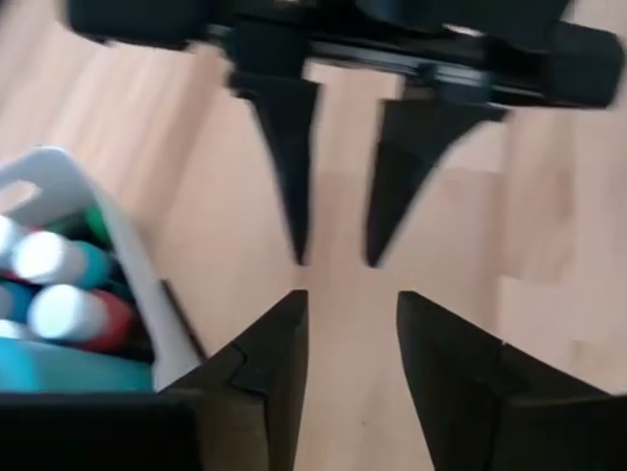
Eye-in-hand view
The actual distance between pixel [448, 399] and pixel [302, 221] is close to 102 mm.
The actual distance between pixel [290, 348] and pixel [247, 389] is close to 17 mm.
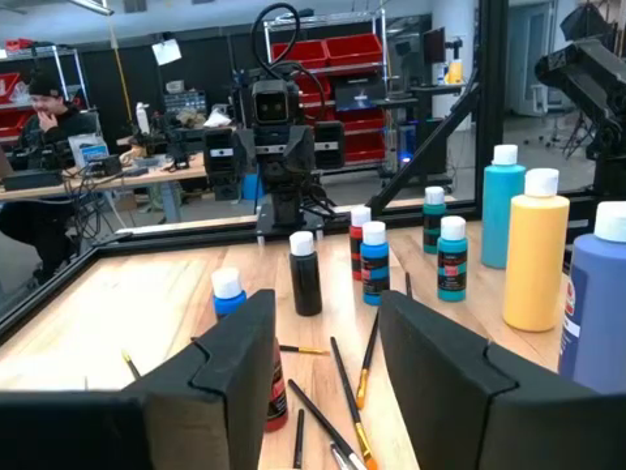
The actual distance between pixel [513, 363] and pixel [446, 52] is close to 4118 mm.
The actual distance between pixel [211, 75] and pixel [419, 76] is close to 2132 mm.
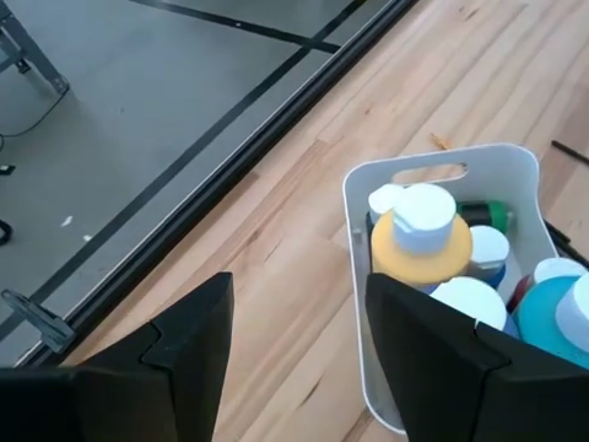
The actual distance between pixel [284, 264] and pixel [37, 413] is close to 344 mm.
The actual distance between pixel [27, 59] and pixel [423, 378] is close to 2879 mm.
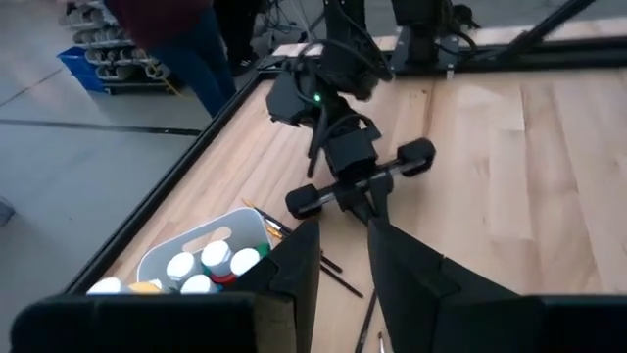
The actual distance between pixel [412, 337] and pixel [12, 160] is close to 3659 mm.
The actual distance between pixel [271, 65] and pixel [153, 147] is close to 1926 mm.
